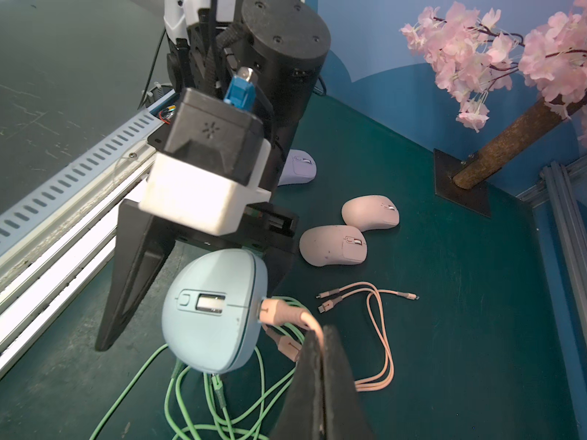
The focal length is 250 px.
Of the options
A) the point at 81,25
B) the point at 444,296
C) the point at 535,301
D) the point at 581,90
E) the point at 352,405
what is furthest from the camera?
the point at 81,25

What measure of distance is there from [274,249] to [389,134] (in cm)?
54.9

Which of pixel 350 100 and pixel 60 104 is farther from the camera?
pixel 350 100

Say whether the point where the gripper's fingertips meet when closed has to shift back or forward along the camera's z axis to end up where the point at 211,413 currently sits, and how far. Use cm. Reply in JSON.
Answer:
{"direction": "forward", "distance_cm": 19.5}

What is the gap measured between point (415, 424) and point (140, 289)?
1.230 ft

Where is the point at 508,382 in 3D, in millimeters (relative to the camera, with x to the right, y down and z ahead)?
(348, 245, 383)

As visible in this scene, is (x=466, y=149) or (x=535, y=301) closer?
(x=535, y=301)

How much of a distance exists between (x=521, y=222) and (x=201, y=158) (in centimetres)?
77.1

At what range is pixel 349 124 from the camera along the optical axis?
58.7 centimetres

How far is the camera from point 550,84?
1.012 ft

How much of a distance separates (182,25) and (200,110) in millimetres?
331

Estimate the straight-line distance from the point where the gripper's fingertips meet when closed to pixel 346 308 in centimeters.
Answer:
30.4

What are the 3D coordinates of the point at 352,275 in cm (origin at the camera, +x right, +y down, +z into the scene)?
(10.0, 8.5, 40.9)

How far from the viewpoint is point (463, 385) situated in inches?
14.39

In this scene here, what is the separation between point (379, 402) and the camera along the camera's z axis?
0.33 meters

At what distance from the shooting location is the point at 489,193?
0.59 m

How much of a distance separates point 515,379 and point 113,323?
55.5cm

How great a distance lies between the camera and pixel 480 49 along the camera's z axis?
1.104 ft

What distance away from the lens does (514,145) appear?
42.5 cm

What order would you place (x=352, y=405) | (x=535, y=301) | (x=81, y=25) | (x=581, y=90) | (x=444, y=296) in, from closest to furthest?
1. (x=352, y=405)
2. (x=581, y=90)
3. (x=444, y=296)
4. (x=535, y=301)
5. (x=81, y=25)

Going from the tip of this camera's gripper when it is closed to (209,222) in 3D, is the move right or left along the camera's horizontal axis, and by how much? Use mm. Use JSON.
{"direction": "left", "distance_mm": 38}

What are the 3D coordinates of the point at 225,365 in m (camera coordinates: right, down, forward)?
(-0.033, 0.067, 0.129)

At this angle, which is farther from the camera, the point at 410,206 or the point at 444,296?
the point at 410,206

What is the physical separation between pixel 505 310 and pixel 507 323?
2.3 centimetres

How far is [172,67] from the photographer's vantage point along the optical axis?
0.36m

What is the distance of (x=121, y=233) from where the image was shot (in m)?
0.16

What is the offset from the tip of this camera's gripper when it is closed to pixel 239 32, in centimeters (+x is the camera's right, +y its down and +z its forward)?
(-4.5, -16.4, 6.7)
